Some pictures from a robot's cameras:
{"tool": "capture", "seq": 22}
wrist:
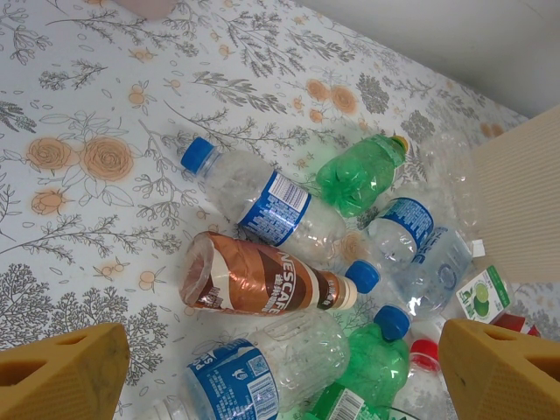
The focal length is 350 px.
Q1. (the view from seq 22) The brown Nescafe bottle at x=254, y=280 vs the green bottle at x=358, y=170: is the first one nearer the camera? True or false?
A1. True.

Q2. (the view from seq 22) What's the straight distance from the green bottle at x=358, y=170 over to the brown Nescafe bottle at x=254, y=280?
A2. I get 15.1 cm.

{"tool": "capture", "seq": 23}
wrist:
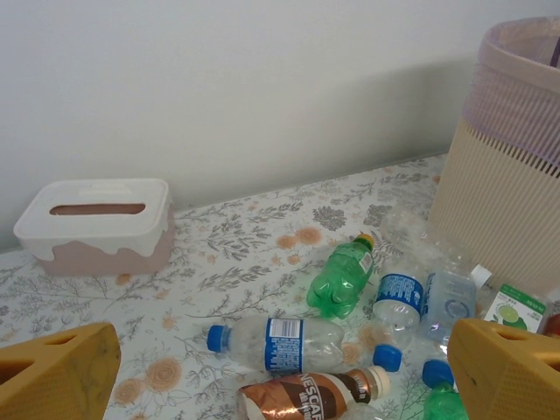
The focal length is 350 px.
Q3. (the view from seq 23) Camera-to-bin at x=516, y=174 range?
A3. The depth is 39.8 cm.

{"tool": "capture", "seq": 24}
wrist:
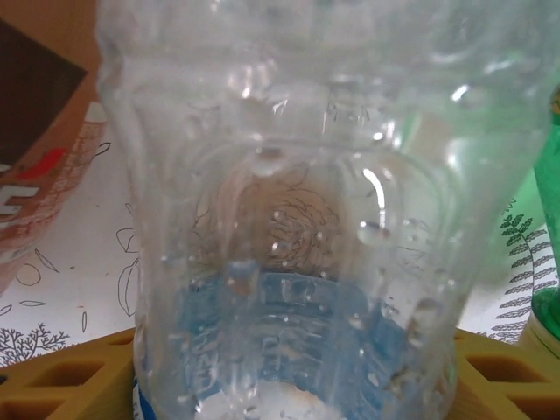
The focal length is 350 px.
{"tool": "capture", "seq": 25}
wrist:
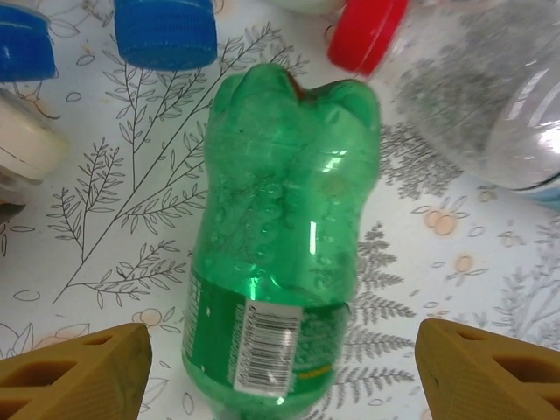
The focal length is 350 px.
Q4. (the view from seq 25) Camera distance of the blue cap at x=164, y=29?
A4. That's 10.3 cm.

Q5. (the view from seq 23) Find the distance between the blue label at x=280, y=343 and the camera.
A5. About 37.9 cm.

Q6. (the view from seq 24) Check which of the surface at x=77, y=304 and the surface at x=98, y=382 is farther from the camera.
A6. It's the surface at x=77, y=304.

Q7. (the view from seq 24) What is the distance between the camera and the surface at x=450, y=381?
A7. Roughly 6.8 cm.

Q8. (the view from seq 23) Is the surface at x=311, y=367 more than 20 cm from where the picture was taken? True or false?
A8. True.

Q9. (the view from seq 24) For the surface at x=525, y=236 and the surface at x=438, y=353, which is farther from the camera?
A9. That's the surface at x=525, y=236.

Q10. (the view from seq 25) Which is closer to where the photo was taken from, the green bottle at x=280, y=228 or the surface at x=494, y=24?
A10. The green bottle at x=280, y=228.

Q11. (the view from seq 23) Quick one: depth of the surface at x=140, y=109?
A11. Somewhere near 51.8 cm.

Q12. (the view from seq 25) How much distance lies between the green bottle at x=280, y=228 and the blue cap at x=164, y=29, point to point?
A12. Roughly 6.9 cm.

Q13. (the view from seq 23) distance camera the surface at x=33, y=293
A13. That's 48.0 cm.

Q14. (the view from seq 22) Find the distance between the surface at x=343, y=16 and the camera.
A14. It's roughly 52.9 cm from the lens.

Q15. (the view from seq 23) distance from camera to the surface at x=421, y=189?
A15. Roughly 67.0 cm from the viewpoint.

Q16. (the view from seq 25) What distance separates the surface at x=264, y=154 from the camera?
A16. Its depth is about 10.3 cm.

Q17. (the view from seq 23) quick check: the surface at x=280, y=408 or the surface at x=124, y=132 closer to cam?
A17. The surface at x=280, y=408 is nearer the lens.

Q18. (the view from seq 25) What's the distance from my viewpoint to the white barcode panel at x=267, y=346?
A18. The camera is 10.4 cm from the white barcode panel at x=267, y=346.

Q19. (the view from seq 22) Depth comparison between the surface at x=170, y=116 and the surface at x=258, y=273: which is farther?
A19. The surface at x=170, y=116 is the farther one.

